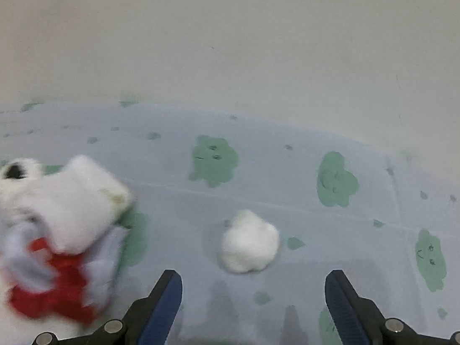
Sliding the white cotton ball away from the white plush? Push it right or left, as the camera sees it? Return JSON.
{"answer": "right"}
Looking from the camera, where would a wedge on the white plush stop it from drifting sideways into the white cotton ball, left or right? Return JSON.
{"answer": "right"}
